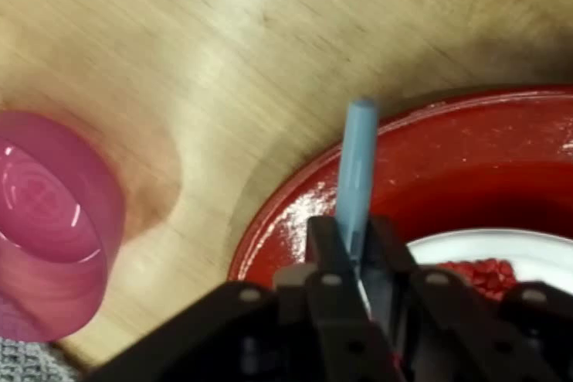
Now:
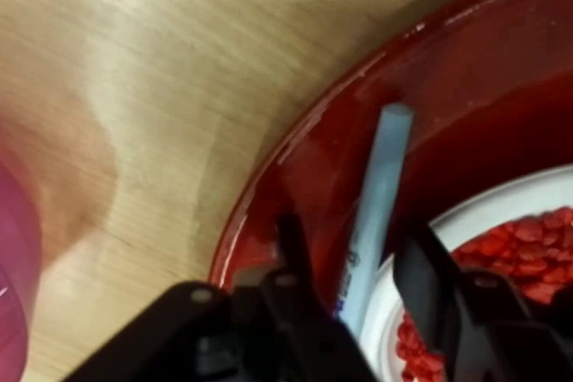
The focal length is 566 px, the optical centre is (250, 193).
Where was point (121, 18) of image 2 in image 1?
[196, 88]
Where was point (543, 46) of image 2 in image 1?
[462, 145]
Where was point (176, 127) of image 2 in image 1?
[223, 161]
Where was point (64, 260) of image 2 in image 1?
[137, 240]
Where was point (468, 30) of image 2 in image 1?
[409, 130]
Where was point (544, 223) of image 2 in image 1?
[477, 268]
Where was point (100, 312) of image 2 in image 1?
[156, 281]
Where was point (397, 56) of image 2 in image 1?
hidden
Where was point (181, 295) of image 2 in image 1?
on the gripper
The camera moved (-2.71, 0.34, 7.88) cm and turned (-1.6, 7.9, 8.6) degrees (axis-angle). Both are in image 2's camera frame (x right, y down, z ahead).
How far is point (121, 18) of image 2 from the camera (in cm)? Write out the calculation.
Match in image 1: (196, 88)
Lens distortion: small
Without the rotation = (196, 88) rotated by (1.6, -7.9, -8.6) degrees = (98, 84)
Disparity in y = 84 − 18 = 66 px
Pixels from centre = 84 − 193 = -109 px
Depth = (focal length × move down − pixels from centre × move ahead) / disparity = (566 × 0.34 − (-109) × 7.88) / 66 = (192.44 − (-858.92)) / 66 = 1051.36 / 66 = 15.9 cm
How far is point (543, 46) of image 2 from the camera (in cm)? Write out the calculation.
Match in image 1: (462, 145)
Lens distortion: small
Without the rotation = (462, 145) rotated by (1.6, -7.9, -8.6) degrees = (367, 107)
Disparity in x = 367 − 543 = -176 px
Pixels from centre = 367 − 250 = 117 px
Depth = (focal length × move right − pixels from centre × move ahead) / disparity = (566 × (-2.71) − 117 × 7.88) / (-176) = (-1533.86 − 921.96) / (-176) = -2455.82 / (-176) = 14.0 cm
